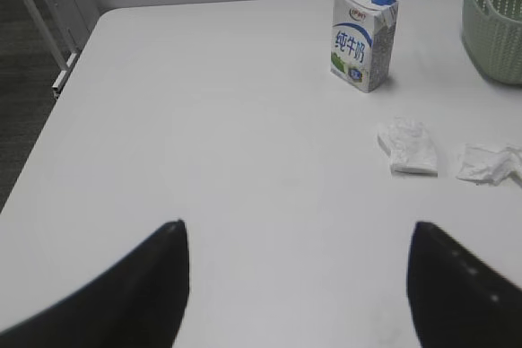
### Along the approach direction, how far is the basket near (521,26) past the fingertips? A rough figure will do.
15 inches

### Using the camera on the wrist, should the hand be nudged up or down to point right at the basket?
up

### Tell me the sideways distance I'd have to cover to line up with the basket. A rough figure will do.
right: 9 inches

